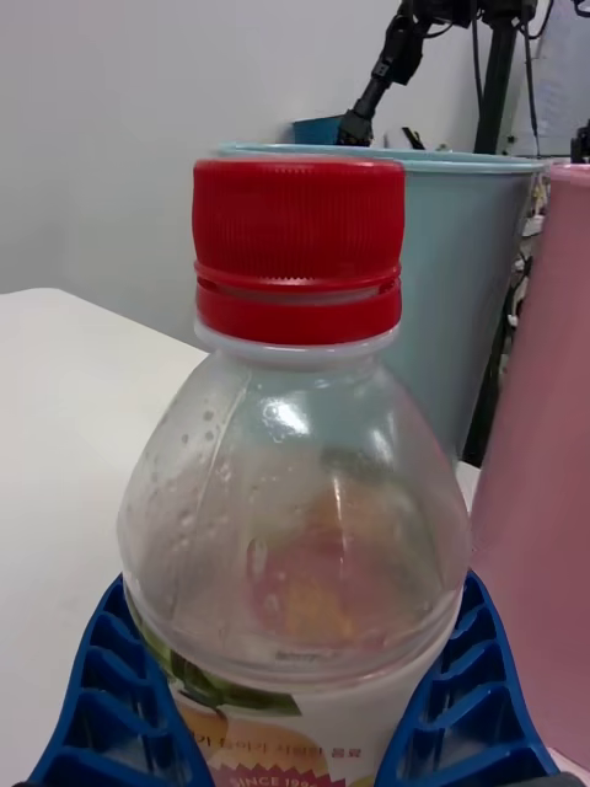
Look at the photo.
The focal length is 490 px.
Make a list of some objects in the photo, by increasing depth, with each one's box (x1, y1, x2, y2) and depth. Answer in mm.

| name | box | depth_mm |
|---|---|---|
| pink bin | [472, 165, 590, 769] | 190 |
| light blue bin | [220, 144, 545, 459] | 191 |

